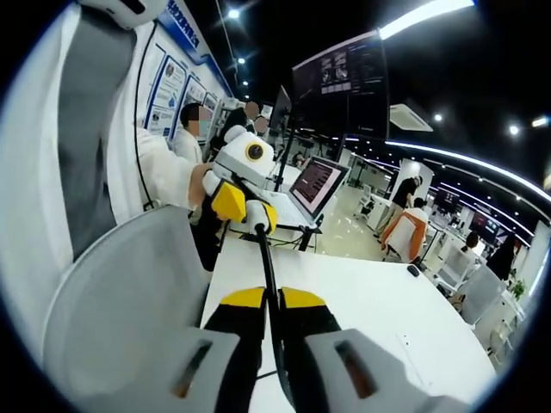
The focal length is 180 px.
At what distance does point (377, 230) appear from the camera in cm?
335.3

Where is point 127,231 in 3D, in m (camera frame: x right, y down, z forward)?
(-0.226, 0.039, 0.209)

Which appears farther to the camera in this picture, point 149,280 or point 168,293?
point 168,293

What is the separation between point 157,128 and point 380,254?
370.2 centimetres

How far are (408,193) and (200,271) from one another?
11.566ft

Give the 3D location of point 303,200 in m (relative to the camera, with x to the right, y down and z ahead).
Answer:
(0.119, -0.024, 0.752)

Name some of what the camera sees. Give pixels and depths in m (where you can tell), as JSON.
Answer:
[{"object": "cable", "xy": [266, 257]}, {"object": "gland", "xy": [258, 224], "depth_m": 0.143}]

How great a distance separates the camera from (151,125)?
1.513 meters

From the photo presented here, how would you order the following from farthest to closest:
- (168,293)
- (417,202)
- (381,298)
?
1. (417,202)
2. (381,298)
3. (168,293)

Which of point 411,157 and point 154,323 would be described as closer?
point 154,323

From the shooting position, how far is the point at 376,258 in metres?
2.448

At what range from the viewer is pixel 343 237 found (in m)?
2.880

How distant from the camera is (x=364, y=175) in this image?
16.264ft

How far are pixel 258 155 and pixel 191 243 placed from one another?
28.2 cm

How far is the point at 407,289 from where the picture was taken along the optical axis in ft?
2.040

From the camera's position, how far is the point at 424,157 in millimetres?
4233

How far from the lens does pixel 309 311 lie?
0.256 feet

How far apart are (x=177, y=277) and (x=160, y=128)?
212.2 centimetres
